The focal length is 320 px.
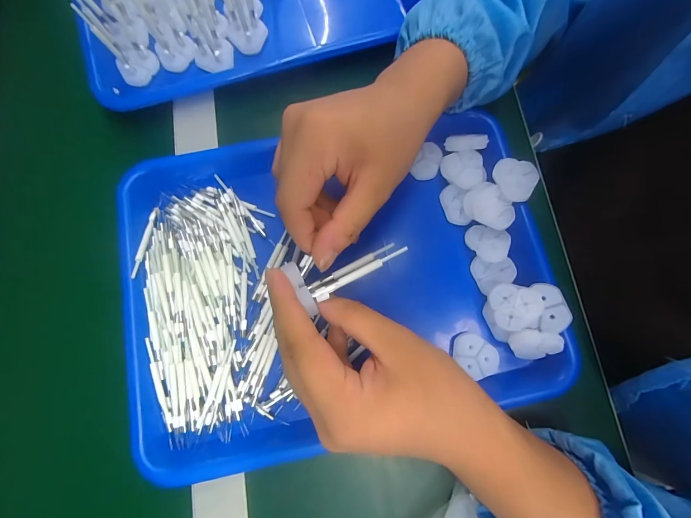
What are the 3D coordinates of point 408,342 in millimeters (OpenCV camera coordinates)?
(36, 48, 186)

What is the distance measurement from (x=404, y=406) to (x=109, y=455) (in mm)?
874

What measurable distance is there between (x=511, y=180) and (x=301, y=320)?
0.685 feet

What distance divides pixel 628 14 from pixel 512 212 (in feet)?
0.526

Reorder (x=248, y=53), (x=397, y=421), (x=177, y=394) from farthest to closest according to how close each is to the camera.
(x=248, y=53) > (x=177, y=394) > (x=397, y=421)

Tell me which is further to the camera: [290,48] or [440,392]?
[290,48]

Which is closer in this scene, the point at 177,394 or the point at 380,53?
the point at 177,394

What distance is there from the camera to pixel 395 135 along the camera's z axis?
203mm

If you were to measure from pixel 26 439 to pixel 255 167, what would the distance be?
30.46 inches

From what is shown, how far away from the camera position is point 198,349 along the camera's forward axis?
0.244 meters

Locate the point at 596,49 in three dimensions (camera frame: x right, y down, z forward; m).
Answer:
(0.207, -0.172, 0.265)

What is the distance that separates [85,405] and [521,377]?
859 millimetres

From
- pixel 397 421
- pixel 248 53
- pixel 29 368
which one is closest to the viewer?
pixel 397 421

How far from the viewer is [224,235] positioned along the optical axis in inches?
10.72

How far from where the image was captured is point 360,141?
0.189 m

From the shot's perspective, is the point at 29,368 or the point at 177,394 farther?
the point at 29,368

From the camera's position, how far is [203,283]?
0.851 ft

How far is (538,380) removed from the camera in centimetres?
24.6

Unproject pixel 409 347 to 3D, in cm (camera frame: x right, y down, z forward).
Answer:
(3.6, 5.0, 18.4)

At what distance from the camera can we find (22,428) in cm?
63.0

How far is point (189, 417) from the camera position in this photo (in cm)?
24.1

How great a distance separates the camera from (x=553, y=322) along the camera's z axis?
24.3 cm

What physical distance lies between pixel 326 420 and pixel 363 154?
0.149m
